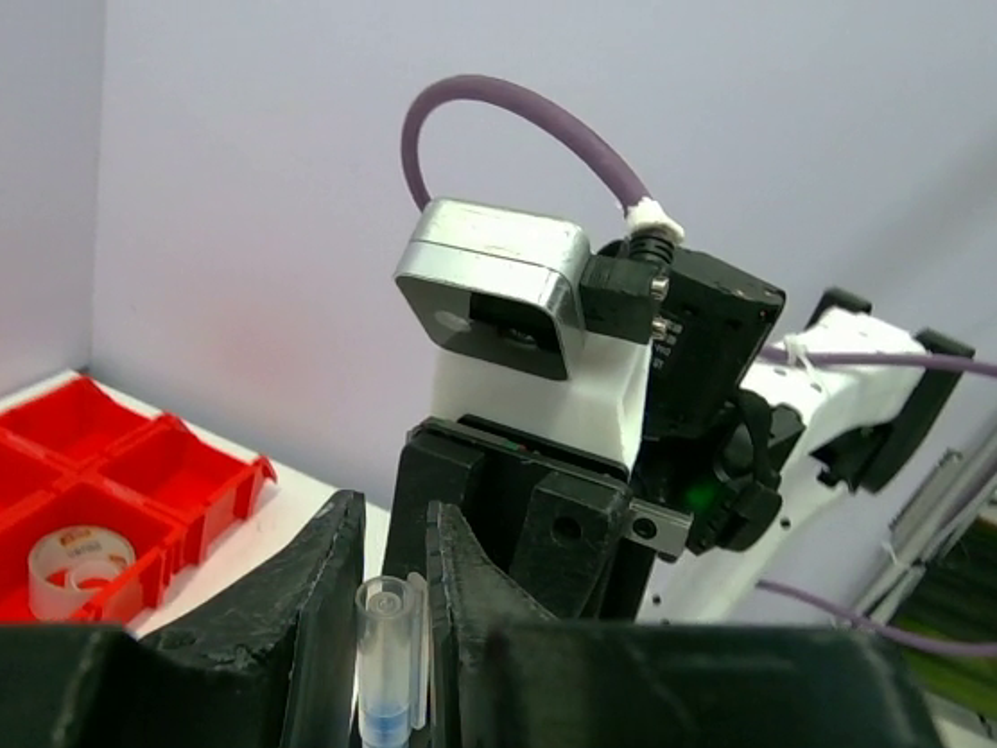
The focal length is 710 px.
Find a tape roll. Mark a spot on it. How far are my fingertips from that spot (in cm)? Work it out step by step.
Where the fingertips would meet: at (394, 515), depth ≈ 14.9 cm
Tape roll: at (74, 560), depth ≈ 62.9 cm
Forward = object depth - fingertip depth = 62.9 - 14.9 = 48.0 cm
Right of the fingertips ≈ -30.7 cm
Down from the fingertips ≈ 9.4 cm
Distance = √(forward² + right² + down²) = √(48.0² + (-30.7)² + 9.4²) = 57.7 cm
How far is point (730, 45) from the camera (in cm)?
59.9
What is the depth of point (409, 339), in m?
0.807
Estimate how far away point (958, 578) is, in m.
2.845
